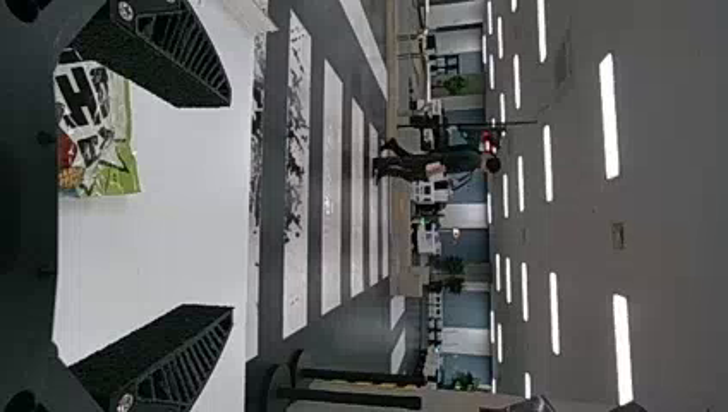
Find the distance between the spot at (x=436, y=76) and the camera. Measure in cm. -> The spot at (x=436, y=76) sits about 1385.2 cm away.
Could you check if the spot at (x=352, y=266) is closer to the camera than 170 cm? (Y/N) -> N
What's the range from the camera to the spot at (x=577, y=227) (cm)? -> Approximately 486.5 cm.
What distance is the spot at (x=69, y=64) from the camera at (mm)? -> I'd estimate 309 mm.
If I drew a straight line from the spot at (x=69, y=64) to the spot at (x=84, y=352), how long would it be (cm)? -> Straight line: 25.0 cm.
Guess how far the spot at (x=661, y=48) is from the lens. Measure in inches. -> It's roughly 114.6 in from the lens.
